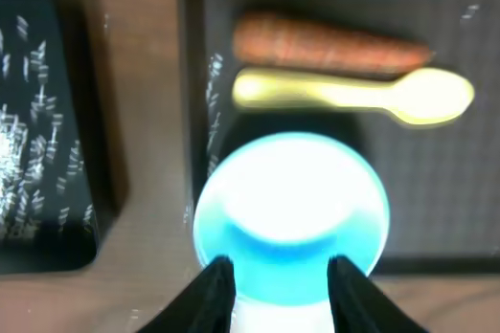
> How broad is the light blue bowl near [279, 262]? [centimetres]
11.7 cm
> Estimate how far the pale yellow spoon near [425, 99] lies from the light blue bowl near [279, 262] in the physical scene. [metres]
0.156 m
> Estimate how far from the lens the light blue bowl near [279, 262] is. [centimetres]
23.1 cm
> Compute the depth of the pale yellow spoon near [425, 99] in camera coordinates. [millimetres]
211 mm
